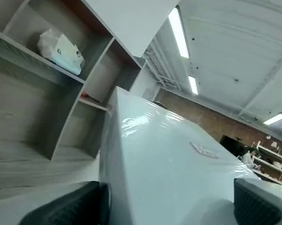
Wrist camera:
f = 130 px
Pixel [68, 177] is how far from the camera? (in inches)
18.8 inches.
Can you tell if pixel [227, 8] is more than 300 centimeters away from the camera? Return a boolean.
False
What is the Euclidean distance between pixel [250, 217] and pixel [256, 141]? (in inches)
219.1 inches.
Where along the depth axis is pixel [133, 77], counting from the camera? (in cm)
73.3 centimeters.
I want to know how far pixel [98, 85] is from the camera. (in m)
0.717 meters.
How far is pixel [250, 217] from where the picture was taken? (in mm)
51 millimeters.
